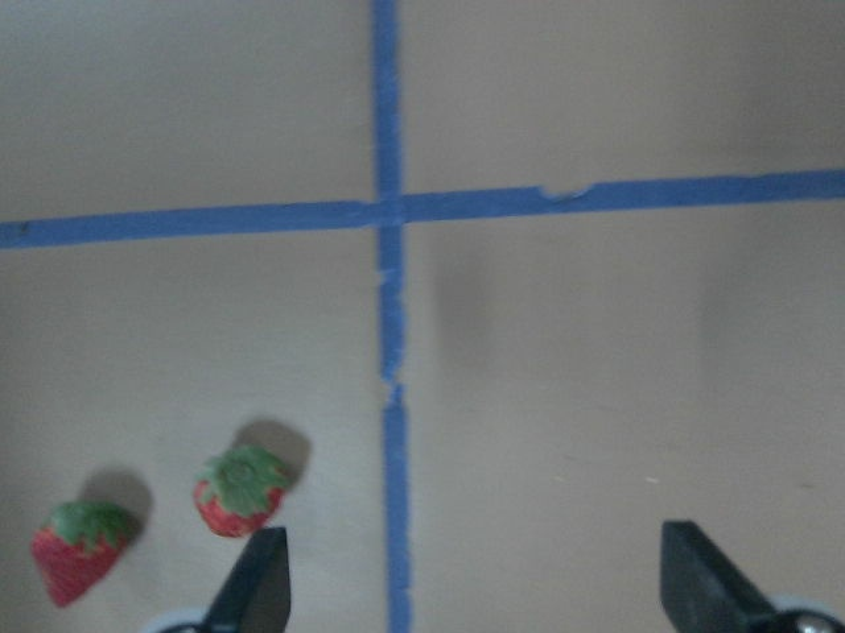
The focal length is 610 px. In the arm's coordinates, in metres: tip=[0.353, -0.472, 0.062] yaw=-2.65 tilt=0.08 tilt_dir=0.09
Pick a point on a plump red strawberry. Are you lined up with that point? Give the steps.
Plump red strawberry: at (242, 484)
Spot straight below the gripper: (472, 458)
Offset right in the image ≈ -0.079 m
Offset up in the image ≈ -0.001 m
Image right, in the arm's axes = (cos(yaw), sin(yaw)) = (cos(-2.65), sin(-2.65)) = (-0.882, -0.472)
Image up, in the arm's axes = (-sin(yaw), cos(yaw)) = (0.472, -0.882)
Move = offset right · image right + offset up · image up = -0.079 · (-0.882, -0.472) + (-0.001) · (0.472, -0.882) = (0.069, 0.038) m
Target = tip + move = (0.353, -0.472) + (0.069, 0.038) = (0.422, -0.434) m
Length of the move = √(0.069² + 0.038²) = 0.079 m
Lined up (within 0.02 m)? 0.079 ≥ 0.02, so no
